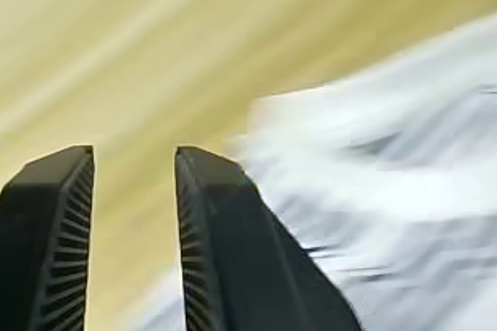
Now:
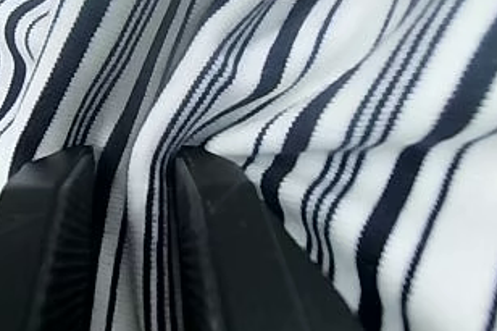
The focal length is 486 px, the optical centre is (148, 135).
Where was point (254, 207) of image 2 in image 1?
on the gripper
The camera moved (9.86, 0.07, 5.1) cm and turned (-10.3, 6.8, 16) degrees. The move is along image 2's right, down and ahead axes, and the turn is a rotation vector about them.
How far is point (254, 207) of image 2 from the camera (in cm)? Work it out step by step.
In image 1: it moves with the camera, so can't triangulate
Depth by eye ≈ 7.3 cm
